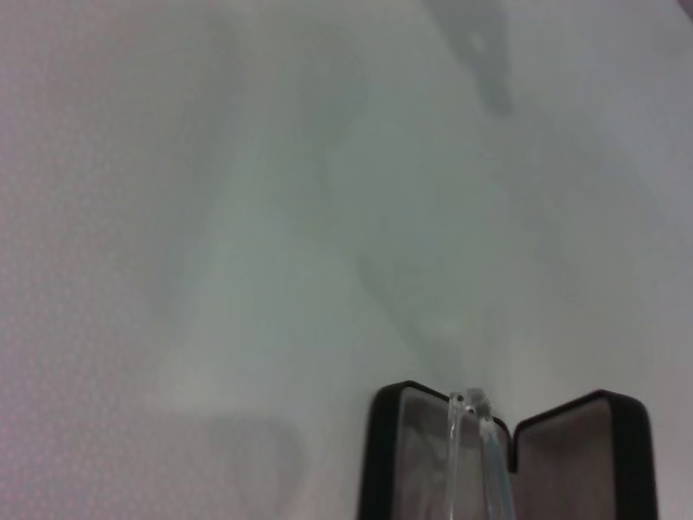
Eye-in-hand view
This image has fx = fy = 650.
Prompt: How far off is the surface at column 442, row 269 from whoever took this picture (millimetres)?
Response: 280

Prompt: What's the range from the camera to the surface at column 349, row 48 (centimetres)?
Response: 27.7

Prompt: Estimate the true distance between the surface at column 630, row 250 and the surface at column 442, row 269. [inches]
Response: 7.6

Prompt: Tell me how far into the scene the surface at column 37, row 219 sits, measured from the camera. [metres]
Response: 0.168

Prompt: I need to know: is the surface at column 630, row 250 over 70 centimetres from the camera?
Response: no

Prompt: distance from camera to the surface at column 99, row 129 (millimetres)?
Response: 187

